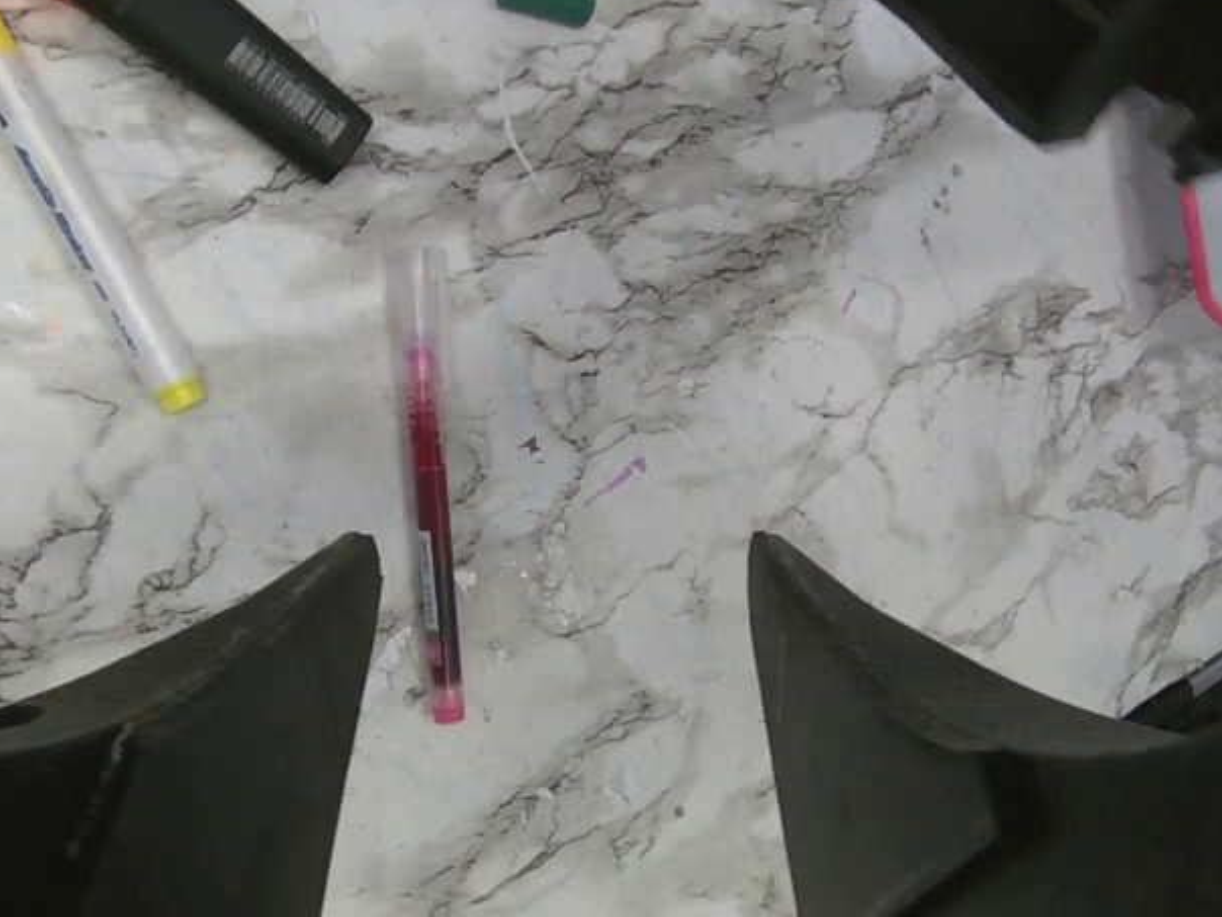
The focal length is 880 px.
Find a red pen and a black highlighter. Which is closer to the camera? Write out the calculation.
Red pen: at (429, 482), depth ≈ 25.8 cm
Black highlighter: at (199, 51), depth ≈ 22.0 cm
Comparison: 22.0 < 25.8
Closer: black highlighter
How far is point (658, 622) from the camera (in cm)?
30.3
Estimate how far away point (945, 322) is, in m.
0.366
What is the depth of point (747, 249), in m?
0.319
